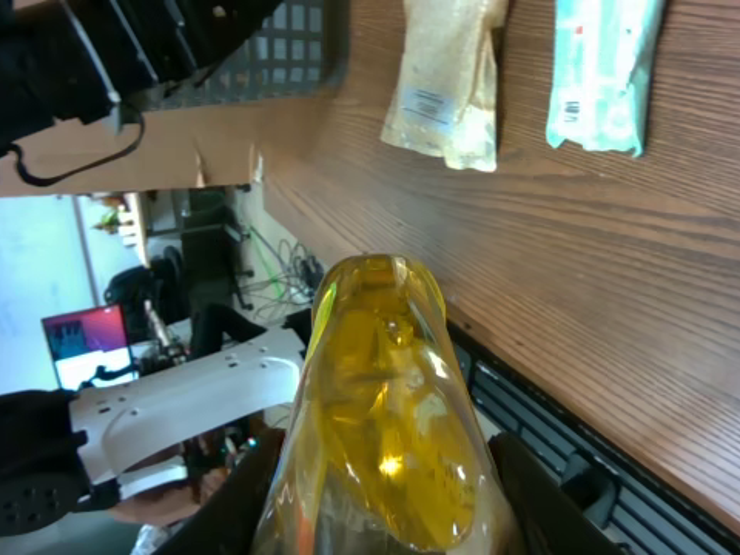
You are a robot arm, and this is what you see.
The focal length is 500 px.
Operator: What's the depth to the spot at pixel (298, 219) in m? Reply in plain English.
Robot: Estimated at 0.881 metres.
Operator: The spot at pixel (435, 255) or the spot at pixel (532, 210), farther from camera? Reply in plain English.
Robot: I'd go with the spot at pixel (435, 255).
Operator: Range to the spot at pixel (716, 225) in m? Reply in plain English.
Robot: Close to 0.300 metres.
Operator: Which has the lower depth value, the spot at pixel (366, 25) or the spot at pixel (265, 349)? Reply in plain English.
Robot: That would be the spot at pixel (265, 349).
Operator: What distance is the spot at pixel (603, 387) from the camera at in m? Reply in plain English.
Robot: It's about 0.396 metres away.
